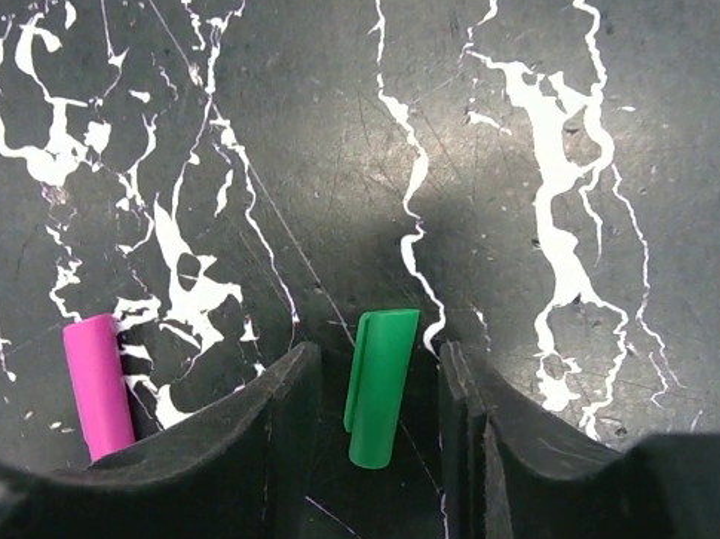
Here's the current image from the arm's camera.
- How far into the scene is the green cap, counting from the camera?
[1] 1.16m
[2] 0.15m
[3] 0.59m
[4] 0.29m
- [2] 0.15m
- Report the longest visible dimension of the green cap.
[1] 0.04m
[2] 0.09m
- [1] 0.04m
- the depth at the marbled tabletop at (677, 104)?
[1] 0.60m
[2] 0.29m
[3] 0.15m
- [3] 0.15m
